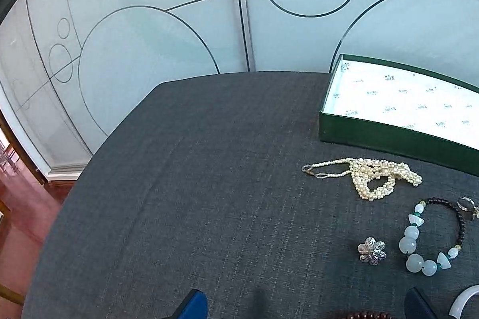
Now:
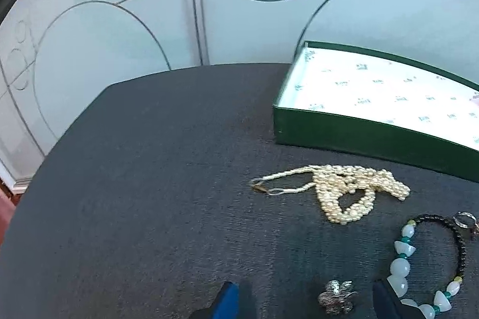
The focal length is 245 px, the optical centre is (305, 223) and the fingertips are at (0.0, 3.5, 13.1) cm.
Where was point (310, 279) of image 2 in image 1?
[345, 237]
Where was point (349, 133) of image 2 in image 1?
[378, 135]
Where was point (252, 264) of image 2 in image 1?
[304, 224]
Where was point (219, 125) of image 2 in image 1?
[273, 124]
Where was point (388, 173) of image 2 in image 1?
[405, 165]
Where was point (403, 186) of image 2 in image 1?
[417, 175]
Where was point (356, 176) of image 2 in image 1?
[381, 167]
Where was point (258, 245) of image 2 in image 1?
[308, 212]
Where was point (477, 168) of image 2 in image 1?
out of view
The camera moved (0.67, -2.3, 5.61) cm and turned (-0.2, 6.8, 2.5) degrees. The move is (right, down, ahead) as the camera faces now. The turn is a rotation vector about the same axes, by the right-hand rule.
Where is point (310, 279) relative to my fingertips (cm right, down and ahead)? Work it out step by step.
Same point in image 1: (345, 237)
Lens distortion: small
Without the rotation = (345, 237) rotated by (0.2, -6.8, -2.5) degrees = (316, 235)
Shift in y = 235 - 279 = -44 px
Pixels from centre = 235 - 223 = 12 px
Depth = (focal length * move down - pixels from centre * move ahead) / shift = (245 * (-2.3) - 12 * 5.61) / (-44) = (-563.5 - 67.32) / (-44) = -630.82 / (-44) = 14.3 cm
Right of the camera = (x - centre x) * depth / focal length = (310 - 305) * 14.3 / 245 = 0.3 cm
Down from the camera = (y - centre y) * depth / focal length = (279 - 223) * 14.3 / 245 = 3.3 cm
From the fingertips = (right, down, depth) - fingertips = (0.3, 3.3, 14.3) - (0.0, 3.5, 13.1) = (0.3, -0.2, 1.2) cm
If I closed now, would that point be between the fingertips? maybe
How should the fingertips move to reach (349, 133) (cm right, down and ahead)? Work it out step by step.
Same point in image 1: (378, 135)
Lens distortion: small
Without the rotation = (378, 135) rotated by (0.2, -6.8, -2.5) degrees = (344, 134)
Shift in x = 344 - 349 = -5 px, too small to triangulate
Estimated depth ≈ 17.5 cm
Right of the camera ≈ 3.3 cm
Down from the camera ≈ -6.8 cm
From the fingertips = (right, down, depth) - fingertips = (3.3, -6.8, 17.5) - (0.0, 3.5, 13.1) = (3.3, -10.3, 4.4) cm
If I closed now, would that point be between the fingertips? no
